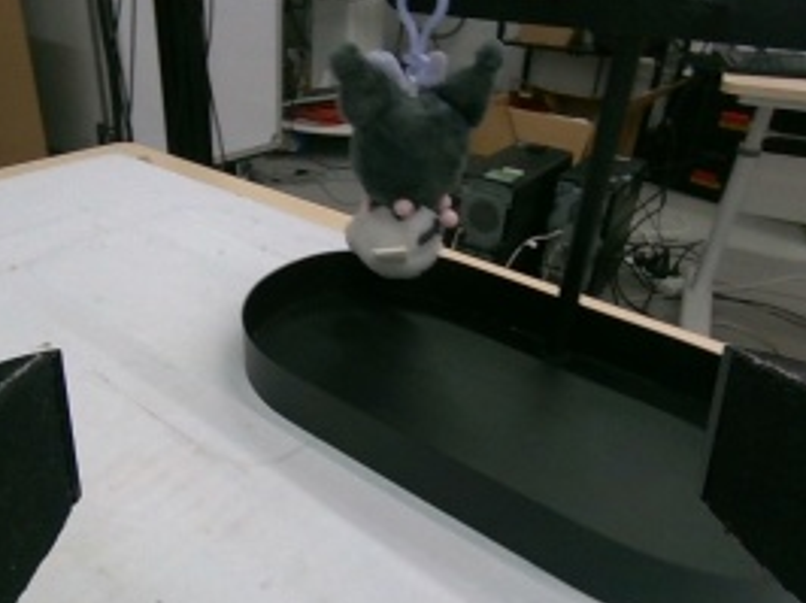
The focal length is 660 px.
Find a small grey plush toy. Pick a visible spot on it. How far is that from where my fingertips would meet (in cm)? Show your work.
Where the fingertips would meet: at (367, 386), depth ≈ 11.2 cm
Small grey plush toy: at (416, 119), depth ≈ 33.1 cm
Ahead = object depth − fingertip depth = 33.1 − 11.2 = 21.9 cm
Right of the fingertips ≈ 4.2 cm
Down from the fingertips ≈ -12.1 cm
Total distance = √(ahead² + right² + down²) = √(21.9² + 4.2² + (-12.1)²) = 25.4 cm
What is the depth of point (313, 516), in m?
0.269
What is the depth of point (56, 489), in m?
0.083
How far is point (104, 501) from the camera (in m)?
0.274
